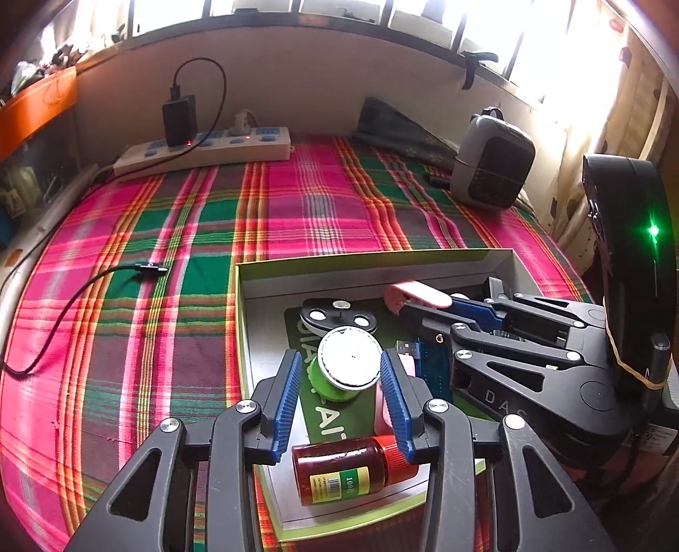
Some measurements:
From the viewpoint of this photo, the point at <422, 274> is 0.197 m away.
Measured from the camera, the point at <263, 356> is 0.148 m away.
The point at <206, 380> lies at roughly 0.133 m from the camera.
